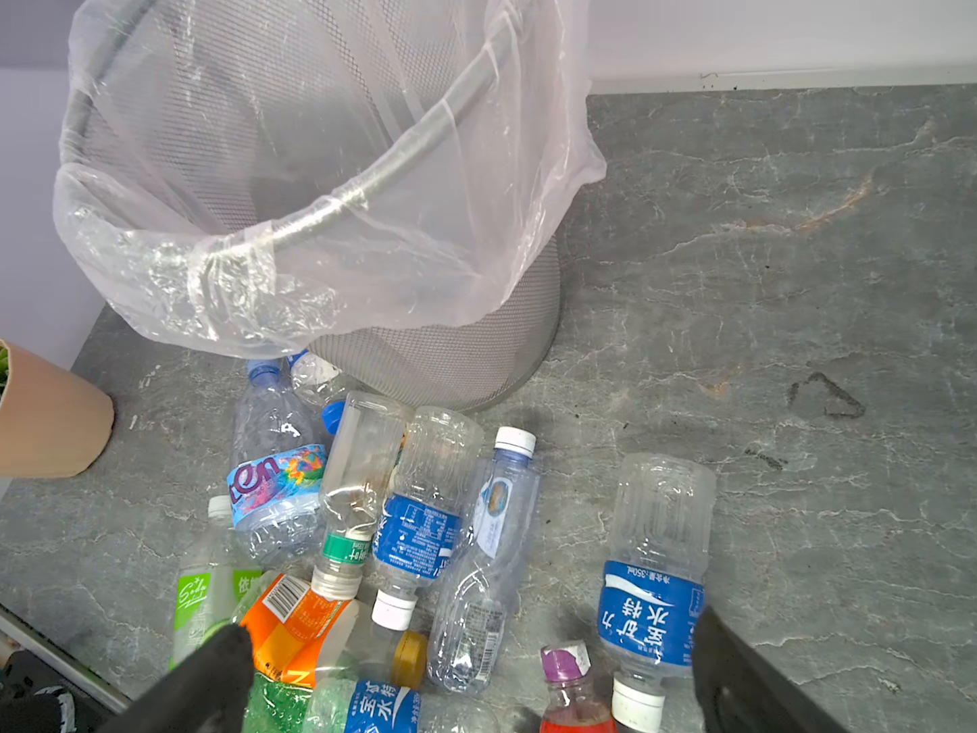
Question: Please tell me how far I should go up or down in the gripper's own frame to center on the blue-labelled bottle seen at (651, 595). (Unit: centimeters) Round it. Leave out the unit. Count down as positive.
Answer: +15

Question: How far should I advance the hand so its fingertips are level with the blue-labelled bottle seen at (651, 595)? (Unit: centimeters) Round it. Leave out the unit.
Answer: 14

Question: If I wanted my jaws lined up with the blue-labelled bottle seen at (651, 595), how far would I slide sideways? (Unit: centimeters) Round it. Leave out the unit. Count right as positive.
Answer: +12

